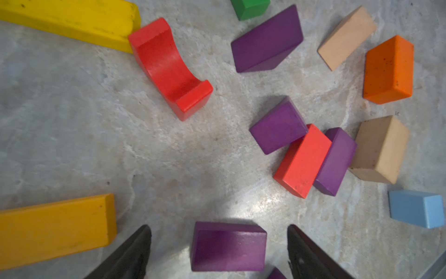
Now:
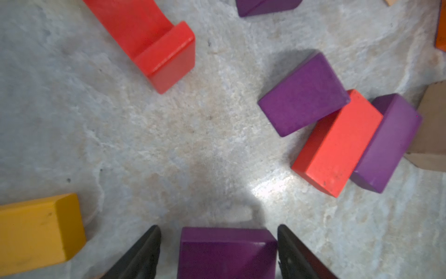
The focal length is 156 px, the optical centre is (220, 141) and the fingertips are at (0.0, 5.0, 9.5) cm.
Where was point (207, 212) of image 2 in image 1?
[212, 210]
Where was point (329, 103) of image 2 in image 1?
[296, 132]
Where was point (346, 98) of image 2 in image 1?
[306, 130]
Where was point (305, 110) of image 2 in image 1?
[281, 136]
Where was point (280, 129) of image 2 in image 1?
[265, 149]
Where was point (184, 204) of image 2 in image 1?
[195, 204]
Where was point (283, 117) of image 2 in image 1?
[266, 140]
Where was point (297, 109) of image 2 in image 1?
[275, 135]
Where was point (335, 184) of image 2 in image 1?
[303, 188]
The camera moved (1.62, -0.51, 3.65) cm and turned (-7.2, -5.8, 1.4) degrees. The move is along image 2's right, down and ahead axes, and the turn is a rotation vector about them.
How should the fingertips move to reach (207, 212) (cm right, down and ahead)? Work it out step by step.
In image 1: (212, 210)
Lens distortion: small, but non-square pixels can throw off triangulation
Depth by eye ≈ 10.1 cm
Right of the camera ≈ -0.8 cm
Down from the camera ≈ 4.3 cm
Offset = (right, down, depth) − fingertips = (-0.8, 4.3, 10.1) − (0.0, 5.0, 9.5) = (-0.8, -0.7, 0.6) cm
Would closing now pinch that exact spot? maybe
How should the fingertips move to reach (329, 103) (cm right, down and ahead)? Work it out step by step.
In image 1: (296, 132)
Lens distortion: small, but non-square pixels can throw off triangulation
Depth by eye ≈ 8.5 cm
Right of the camera ≈ 6.0 cm
Down from the camera ≈ -1.9 cm
Offset = (right, down, depth) − fingertips = (6.0, -1.9, 8.5) − (0.0, 5.0, 9.5) = (6.0, -6.9, -1.0) cm
Would closing now pinch that exact spot? no
